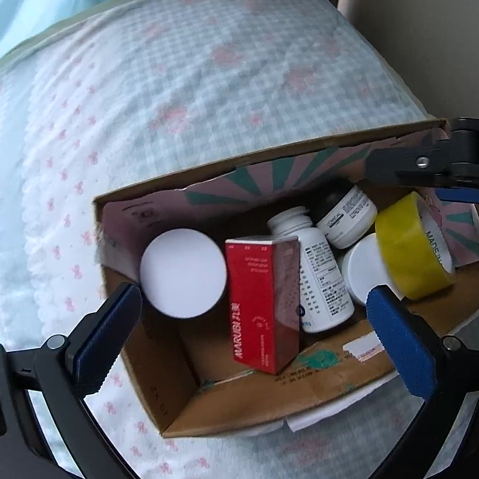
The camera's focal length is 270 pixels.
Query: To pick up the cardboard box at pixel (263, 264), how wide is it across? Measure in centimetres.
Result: Around 5.4 cm.
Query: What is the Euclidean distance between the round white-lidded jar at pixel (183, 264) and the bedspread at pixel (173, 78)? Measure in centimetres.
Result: Around 25.1 cm.
